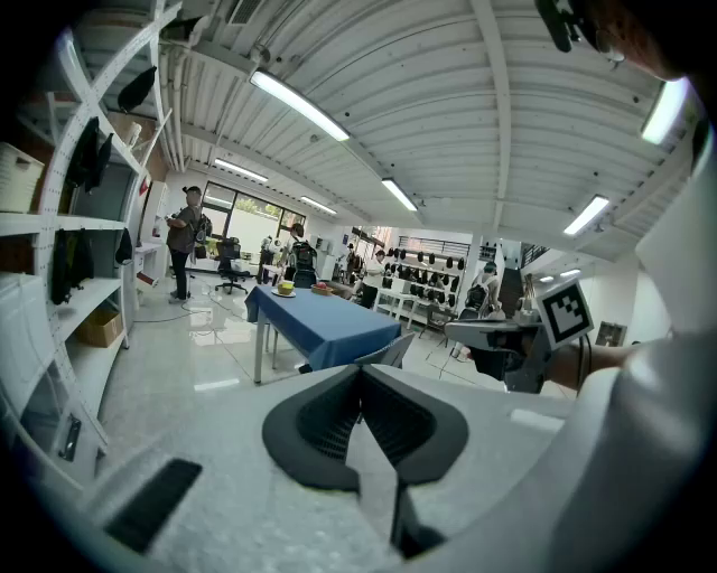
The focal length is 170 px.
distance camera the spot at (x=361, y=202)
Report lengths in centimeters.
455.0 cm
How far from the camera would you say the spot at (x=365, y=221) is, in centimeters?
544.1 cm
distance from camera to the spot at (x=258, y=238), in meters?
4.941 m
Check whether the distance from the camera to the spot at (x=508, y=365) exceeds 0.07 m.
Yes
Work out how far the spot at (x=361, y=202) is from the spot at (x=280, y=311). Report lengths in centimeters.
451.9 cm
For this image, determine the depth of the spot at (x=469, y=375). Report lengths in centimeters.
200.4 cm
